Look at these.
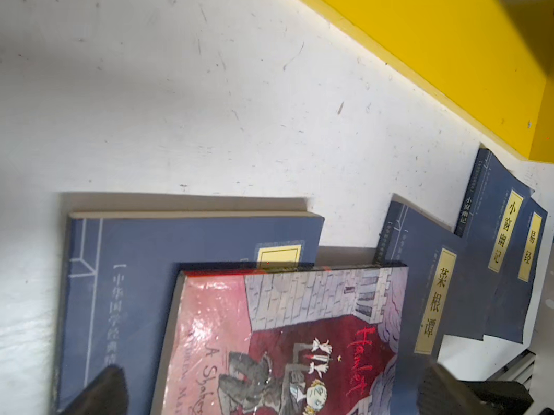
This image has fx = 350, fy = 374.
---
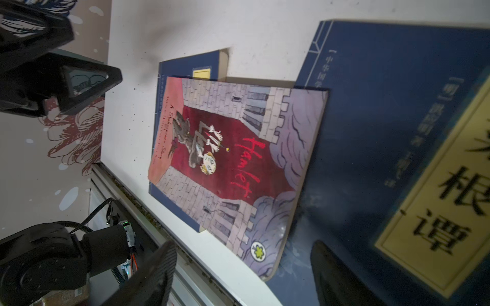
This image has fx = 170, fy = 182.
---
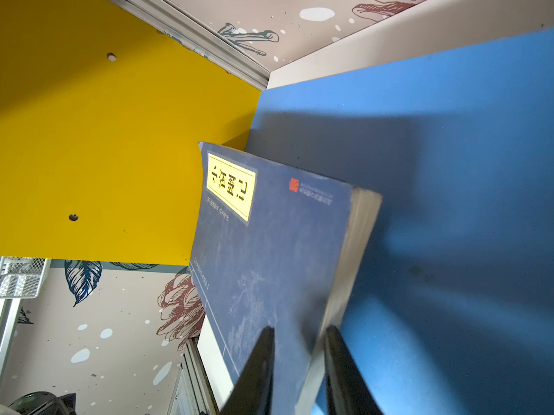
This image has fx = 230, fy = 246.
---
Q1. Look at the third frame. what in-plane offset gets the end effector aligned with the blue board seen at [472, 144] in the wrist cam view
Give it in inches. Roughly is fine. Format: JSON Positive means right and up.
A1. {"right_in": 3, "up_in": 3}

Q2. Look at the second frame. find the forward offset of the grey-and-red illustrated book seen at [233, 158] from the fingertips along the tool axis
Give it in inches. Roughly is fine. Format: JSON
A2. {"value_in": 3}

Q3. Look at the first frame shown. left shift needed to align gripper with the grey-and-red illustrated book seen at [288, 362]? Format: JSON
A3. {"value": false}

